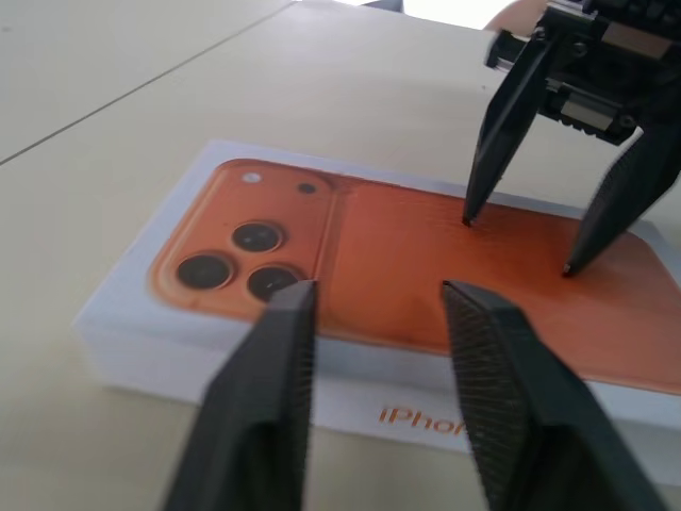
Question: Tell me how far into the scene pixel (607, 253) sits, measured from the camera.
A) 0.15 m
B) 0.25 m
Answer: A

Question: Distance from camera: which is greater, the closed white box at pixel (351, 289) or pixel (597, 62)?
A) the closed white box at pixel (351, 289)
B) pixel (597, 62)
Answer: B

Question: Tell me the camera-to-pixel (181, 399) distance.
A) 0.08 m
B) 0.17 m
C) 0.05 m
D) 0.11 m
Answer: D

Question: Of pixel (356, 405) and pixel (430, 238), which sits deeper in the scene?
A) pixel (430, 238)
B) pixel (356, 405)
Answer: A

